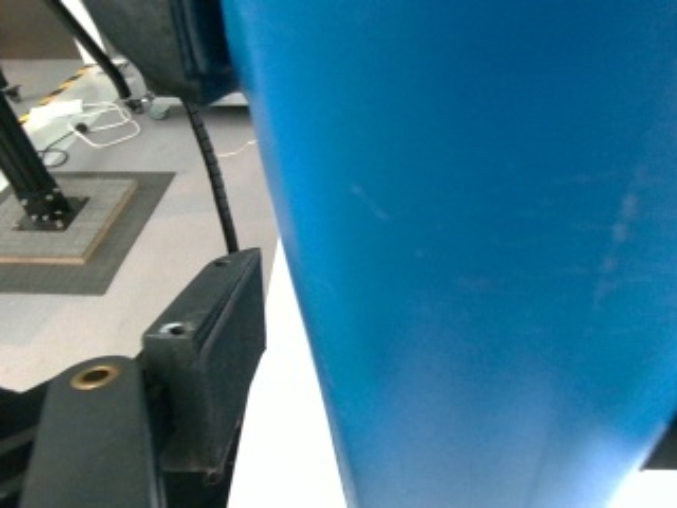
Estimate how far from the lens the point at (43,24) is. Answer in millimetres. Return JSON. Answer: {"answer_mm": 2613}
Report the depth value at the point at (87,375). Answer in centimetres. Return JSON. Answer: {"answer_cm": 6.8}
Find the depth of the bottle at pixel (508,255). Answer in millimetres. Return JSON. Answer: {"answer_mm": 44}
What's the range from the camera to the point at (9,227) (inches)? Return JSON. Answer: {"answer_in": 60.8}
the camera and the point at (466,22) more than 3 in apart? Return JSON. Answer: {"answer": false}
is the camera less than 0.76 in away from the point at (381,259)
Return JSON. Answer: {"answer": false}
